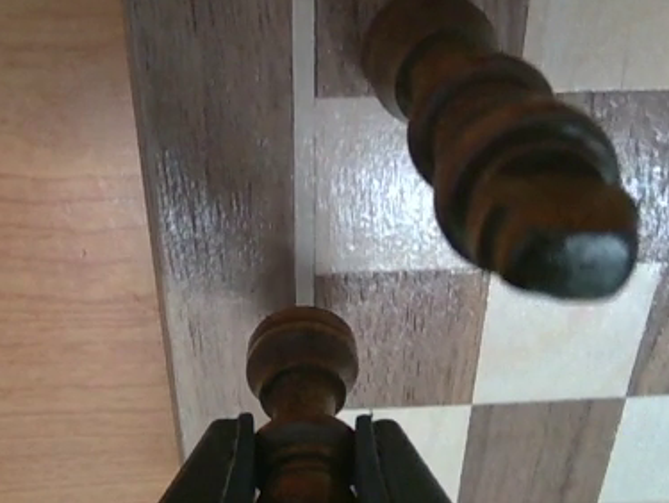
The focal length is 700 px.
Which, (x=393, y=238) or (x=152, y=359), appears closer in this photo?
(x=393, y=238)

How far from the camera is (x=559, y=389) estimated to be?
13.4 cm

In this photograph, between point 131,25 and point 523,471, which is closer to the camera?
point 131,25

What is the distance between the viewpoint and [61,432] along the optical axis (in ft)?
0.534

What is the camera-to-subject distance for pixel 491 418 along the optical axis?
0.449 ft

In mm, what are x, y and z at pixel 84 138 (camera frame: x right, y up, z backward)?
(-46, 21, -125)

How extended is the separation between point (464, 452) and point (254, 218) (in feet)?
0.220

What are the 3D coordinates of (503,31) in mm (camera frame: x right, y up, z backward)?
(24, 31, -97)

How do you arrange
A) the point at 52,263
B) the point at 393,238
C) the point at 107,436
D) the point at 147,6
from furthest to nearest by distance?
the point at 107,436
the point at 52,263
the point at 393,238
the point at 147,6

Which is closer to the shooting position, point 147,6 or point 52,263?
point 147,6

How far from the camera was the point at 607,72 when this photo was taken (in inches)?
4.00

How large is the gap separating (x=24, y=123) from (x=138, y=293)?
41mm

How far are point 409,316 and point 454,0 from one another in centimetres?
5.5

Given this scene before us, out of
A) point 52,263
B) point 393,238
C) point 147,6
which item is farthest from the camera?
point 52,263

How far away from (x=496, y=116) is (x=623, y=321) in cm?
8.2

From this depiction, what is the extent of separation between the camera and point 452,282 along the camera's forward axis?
0.119 metres

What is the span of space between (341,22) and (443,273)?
0.150 feet

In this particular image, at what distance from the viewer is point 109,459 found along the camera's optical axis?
0.169 metres

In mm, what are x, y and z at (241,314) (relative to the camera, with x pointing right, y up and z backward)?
(-16, -11, -119)

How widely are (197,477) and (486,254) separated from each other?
4.0cm

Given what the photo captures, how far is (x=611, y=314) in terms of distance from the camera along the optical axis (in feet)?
0.413

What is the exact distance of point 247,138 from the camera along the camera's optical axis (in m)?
0.102

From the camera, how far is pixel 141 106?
0.323 feet
